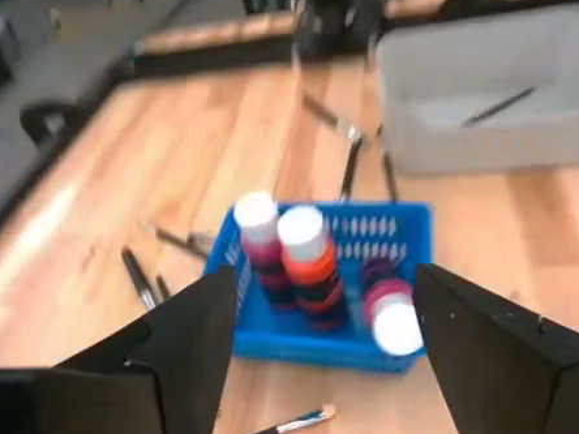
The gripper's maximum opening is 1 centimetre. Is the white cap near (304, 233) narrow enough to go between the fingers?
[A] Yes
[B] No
B
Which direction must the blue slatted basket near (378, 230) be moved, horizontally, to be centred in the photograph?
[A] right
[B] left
B
